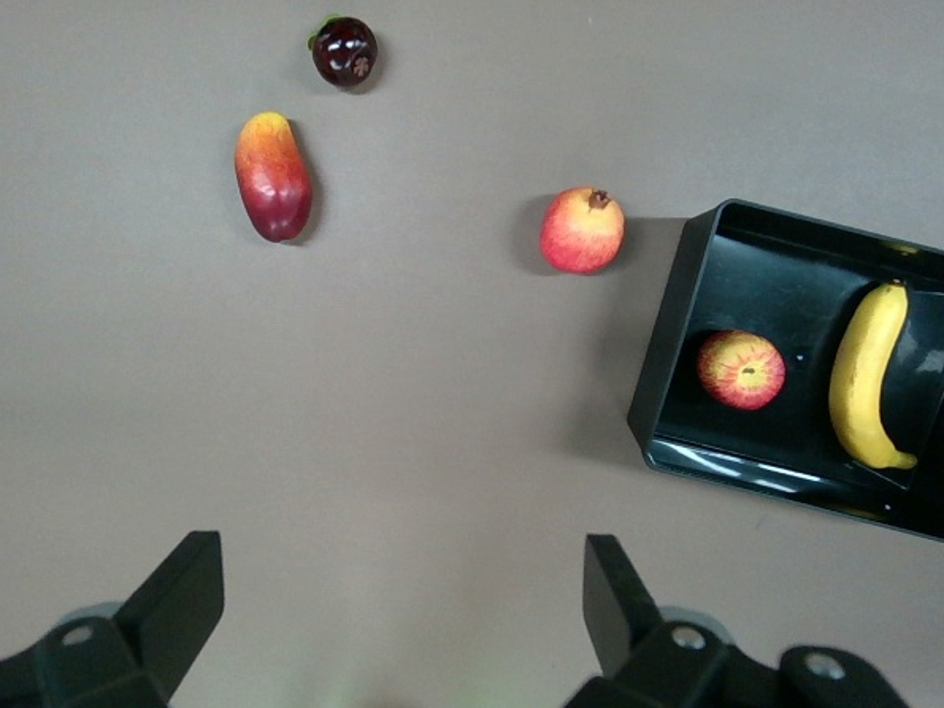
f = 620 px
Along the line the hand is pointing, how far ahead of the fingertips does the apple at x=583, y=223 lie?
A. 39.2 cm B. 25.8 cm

A

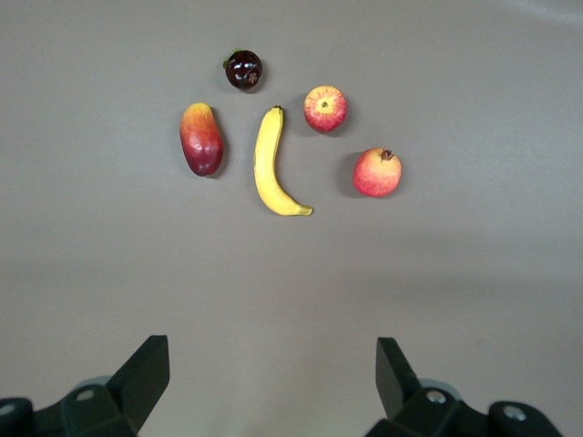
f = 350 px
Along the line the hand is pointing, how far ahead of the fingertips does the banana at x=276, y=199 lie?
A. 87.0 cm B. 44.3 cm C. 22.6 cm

B

